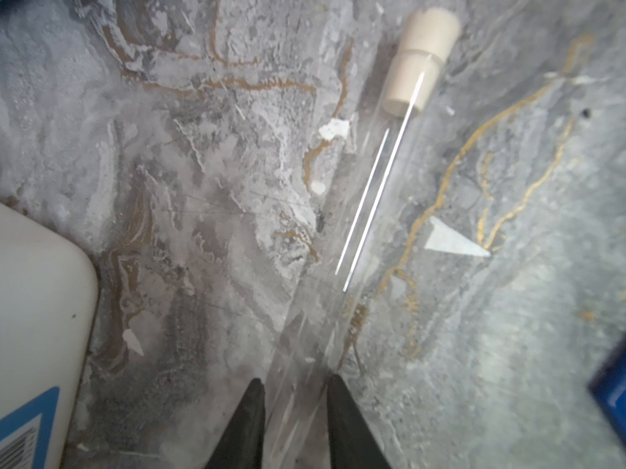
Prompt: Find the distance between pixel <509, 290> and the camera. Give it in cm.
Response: approximately 8.6 centimeters

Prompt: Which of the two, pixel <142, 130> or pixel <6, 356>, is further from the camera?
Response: pixel <142, 130>

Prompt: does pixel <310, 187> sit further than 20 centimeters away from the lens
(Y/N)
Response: N

